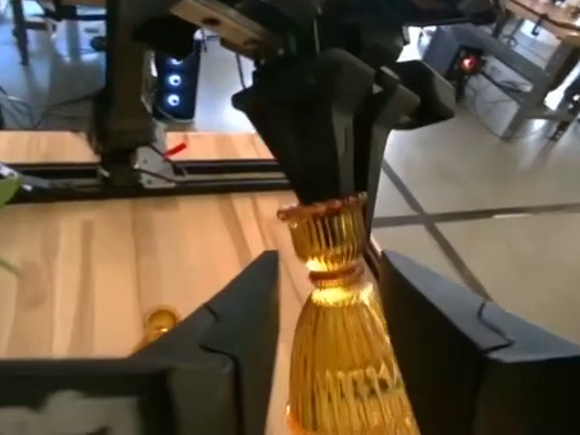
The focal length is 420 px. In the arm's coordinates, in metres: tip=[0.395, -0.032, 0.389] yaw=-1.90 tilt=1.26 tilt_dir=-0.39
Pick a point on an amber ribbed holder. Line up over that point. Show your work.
Amber ribbed holder: pixel (347, 394)
Where the gripper would land: below the image
Error right in the image ≈ 0.023 m
Error up in the image ≈ 0.004 m
Image right, in the arm's axes = (cos(yaw), sin(yaw)) = (cos(-1.90), sin(-1.90)) = (-0.323, -0.946)
Image up, in the arm's axes = (-sin(yaw), cos(yaw)) = (0.946, -0.323)
Move = error right × image right + error up × image up = 0.023 × (-0.323, -0.946) + 0.004 × (0.946, -0.323) = (-0.004, -0.023) m
New position = tip + move = (0.395, -0.032) + (-0.004, -0.023) = (0.391, -0.055) m
Length of the move = √((-0.004)² + (-0.023)²) = 0.023 m
Already lined up (within 0.02 m)? 0.023 ≥ 0.02, so no
